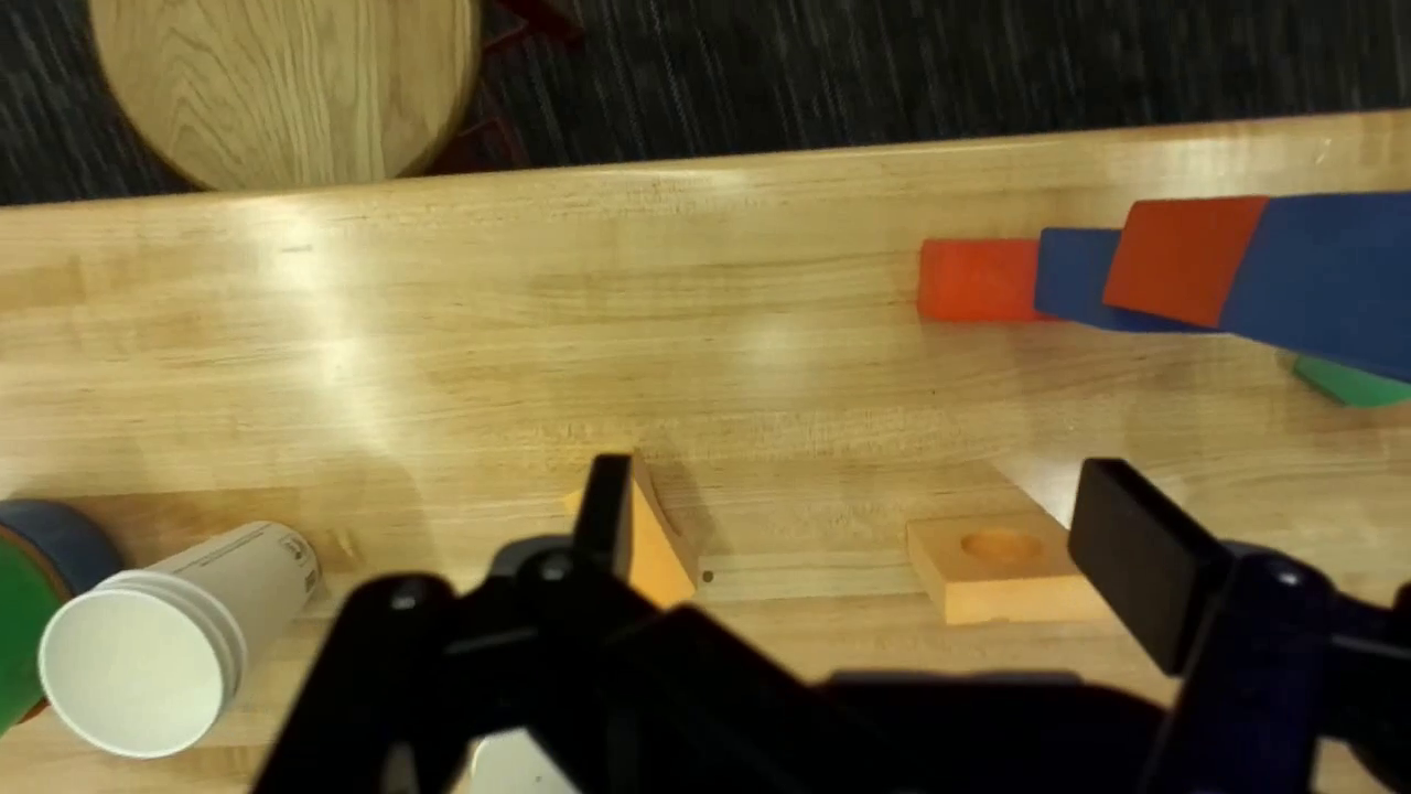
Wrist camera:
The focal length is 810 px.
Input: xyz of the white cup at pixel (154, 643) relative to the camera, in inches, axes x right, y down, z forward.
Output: [-9.8, 4.4, 14.3]
